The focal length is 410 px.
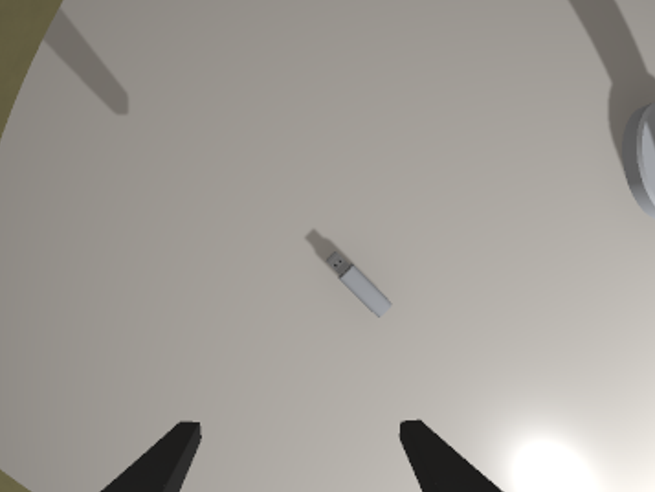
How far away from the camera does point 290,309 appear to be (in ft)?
0.799

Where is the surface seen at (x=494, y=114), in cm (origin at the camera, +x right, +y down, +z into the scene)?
(10.8, -8.3, 24.1)

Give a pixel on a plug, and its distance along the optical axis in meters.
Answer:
[360,285], 0.230 meters

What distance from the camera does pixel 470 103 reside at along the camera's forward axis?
24.0cm

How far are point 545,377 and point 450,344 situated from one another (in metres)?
0.080

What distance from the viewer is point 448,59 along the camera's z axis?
239 mm

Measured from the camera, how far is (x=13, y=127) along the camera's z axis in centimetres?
23.4

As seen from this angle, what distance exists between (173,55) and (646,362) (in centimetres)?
41.6

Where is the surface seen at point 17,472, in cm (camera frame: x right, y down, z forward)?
(-26.4, 20.0, 24.6)

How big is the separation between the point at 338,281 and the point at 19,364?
9.81 inches

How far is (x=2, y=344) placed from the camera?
0.241m

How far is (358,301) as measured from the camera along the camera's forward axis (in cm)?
24.4

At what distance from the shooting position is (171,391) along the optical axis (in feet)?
0.802

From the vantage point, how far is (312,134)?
0.785 ft

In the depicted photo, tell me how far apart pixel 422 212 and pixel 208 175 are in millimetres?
131
